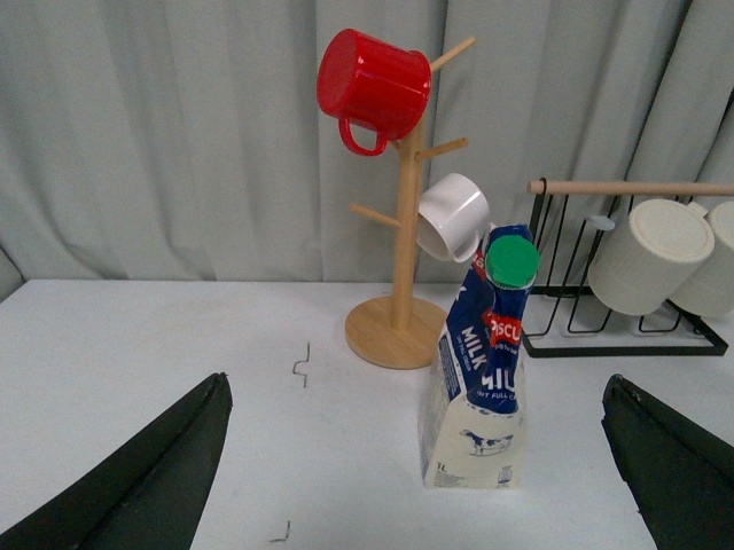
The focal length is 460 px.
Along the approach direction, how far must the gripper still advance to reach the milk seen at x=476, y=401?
Still 136 mm.
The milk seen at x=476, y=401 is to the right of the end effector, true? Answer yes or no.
yes
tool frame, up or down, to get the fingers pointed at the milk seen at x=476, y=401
The gripper should go down.
